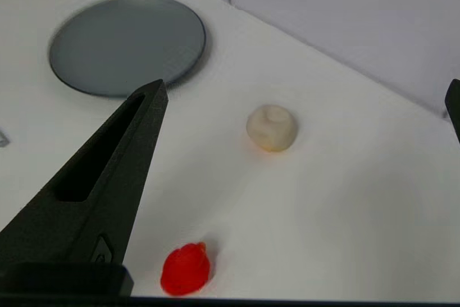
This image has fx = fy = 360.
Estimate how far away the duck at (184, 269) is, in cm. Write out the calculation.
Physical size ≈ 4.8 cm
Opposite edges: (160, 277), (210, 262)
Size in pixels = √((210 - 160)² + (277 - 262)²) = 52 px
Distance from the camera = focal length · physical size / size in pixels = 360 · 4.8 / 52 = 33.2 cm
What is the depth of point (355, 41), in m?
0.560
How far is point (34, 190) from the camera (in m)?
0.413
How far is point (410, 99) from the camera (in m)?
0.555
